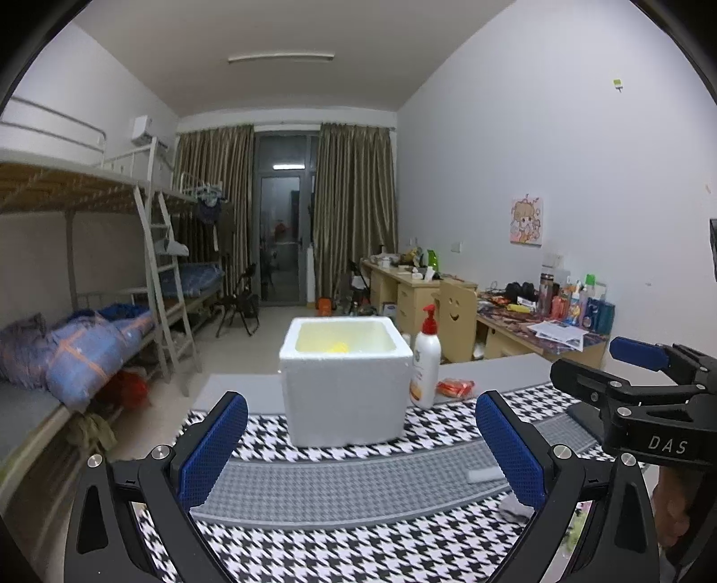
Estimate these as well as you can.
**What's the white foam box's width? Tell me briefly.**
About 17.2 centimetres, judging by the image.

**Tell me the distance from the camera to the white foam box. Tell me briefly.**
35.2 centimetres from the camera.

